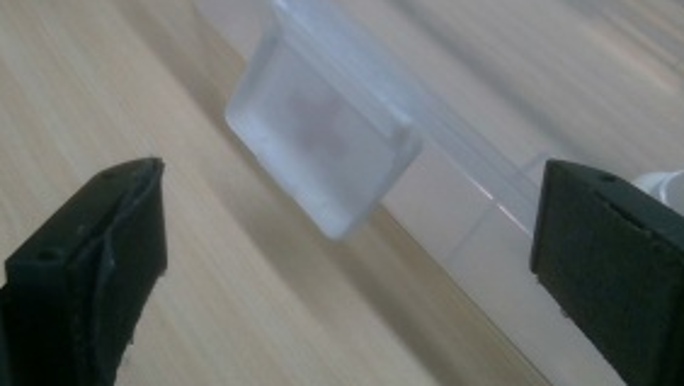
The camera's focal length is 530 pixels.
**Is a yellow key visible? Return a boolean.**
False

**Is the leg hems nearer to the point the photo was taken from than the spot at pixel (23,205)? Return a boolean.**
I can't find the leg hems in this picture.

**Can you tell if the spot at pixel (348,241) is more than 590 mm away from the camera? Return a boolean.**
False

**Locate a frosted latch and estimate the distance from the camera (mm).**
(328,137), 180 mm

